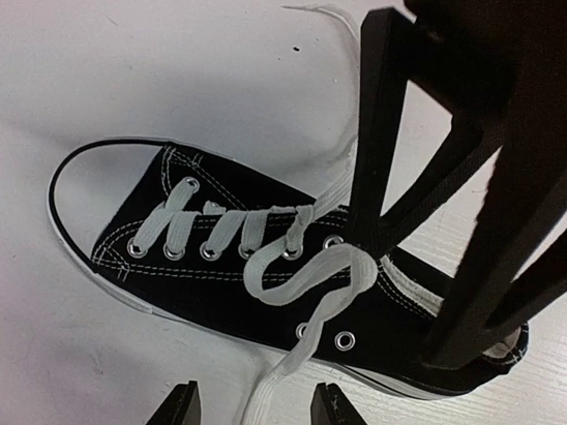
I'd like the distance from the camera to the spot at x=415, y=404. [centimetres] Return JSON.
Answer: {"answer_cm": 16.4}
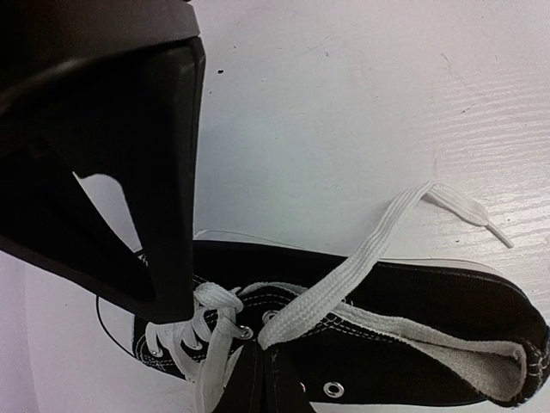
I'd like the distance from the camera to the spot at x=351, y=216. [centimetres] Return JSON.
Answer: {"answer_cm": 14.6}
